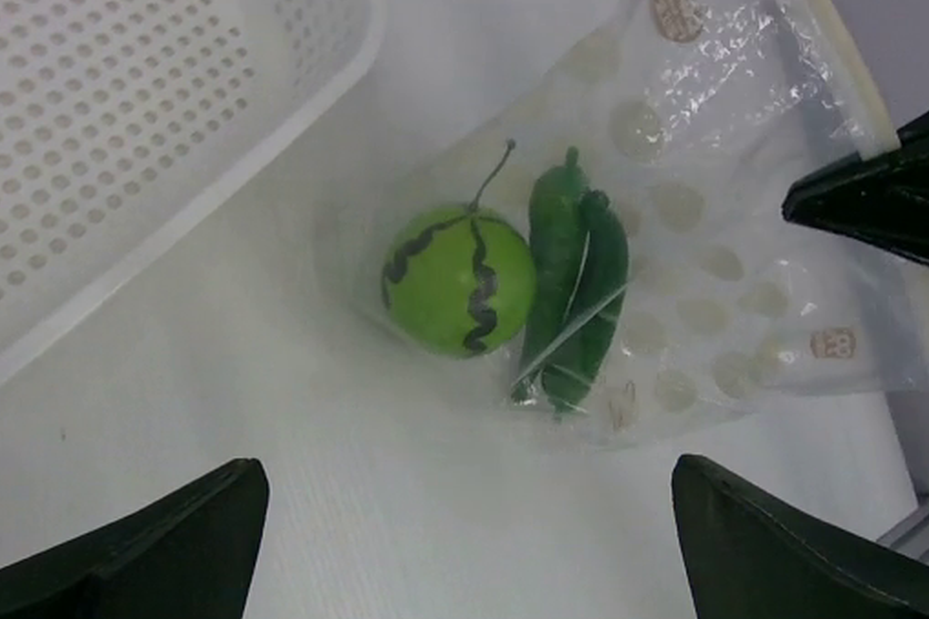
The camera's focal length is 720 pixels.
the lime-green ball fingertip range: 201 mm
